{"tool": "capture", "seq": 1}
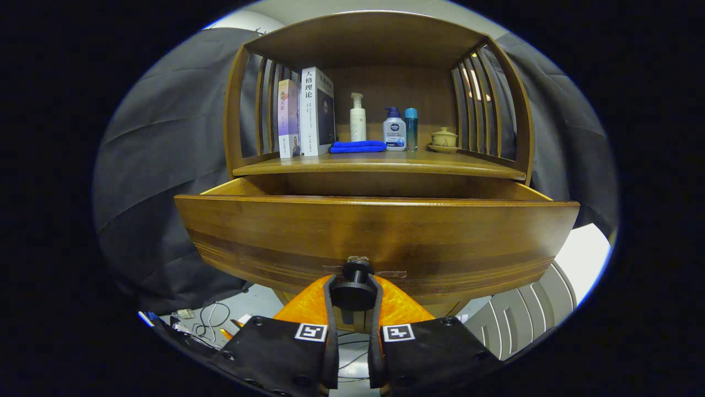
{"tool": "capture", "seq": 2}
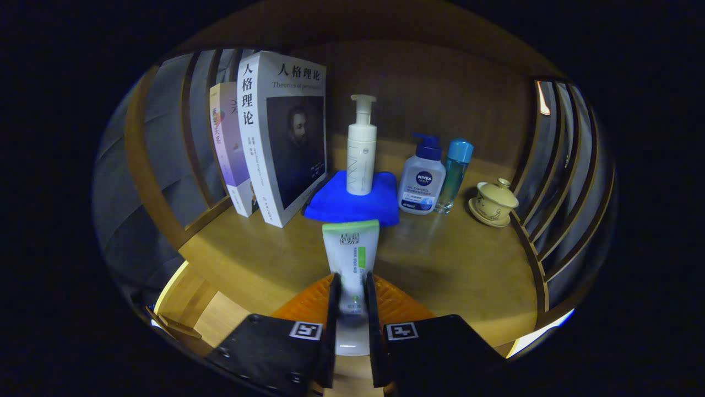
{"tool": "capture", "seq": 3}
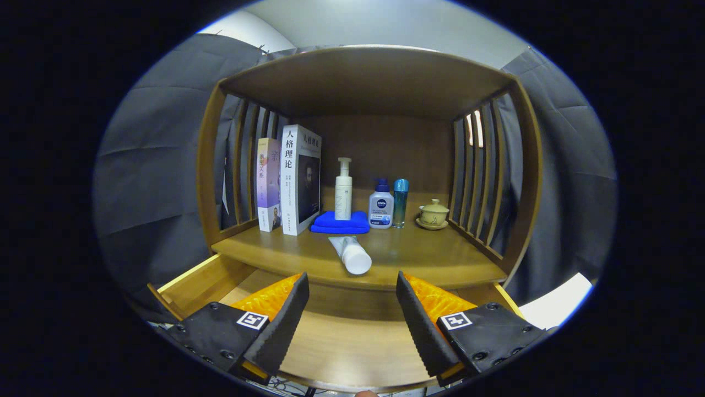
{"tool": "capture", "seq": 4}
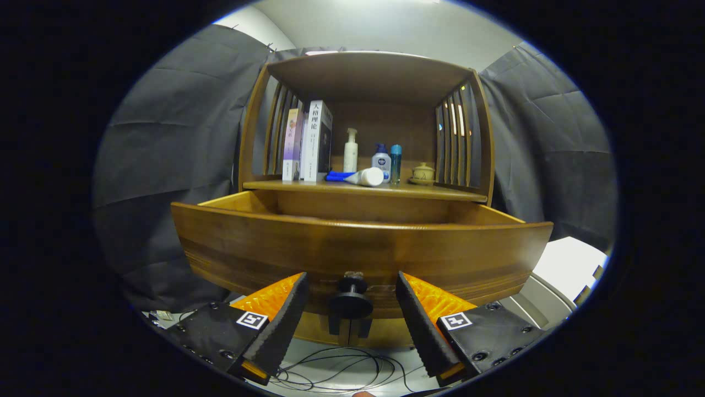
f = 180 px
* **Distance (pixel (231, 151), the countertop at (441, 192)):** 99.1 centimetres
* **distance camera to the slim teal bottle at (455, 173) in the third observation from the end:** 22.9 centimetres
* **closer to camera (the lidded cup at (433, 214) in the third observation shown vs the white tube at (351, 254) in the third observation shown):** the white tube
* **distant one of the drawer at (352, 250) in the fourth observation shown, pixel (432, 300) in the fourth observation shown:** the drawer at (352, 250) in the fourth observation shown
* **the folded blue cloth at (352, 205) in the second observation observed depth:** 25.2 centimetres
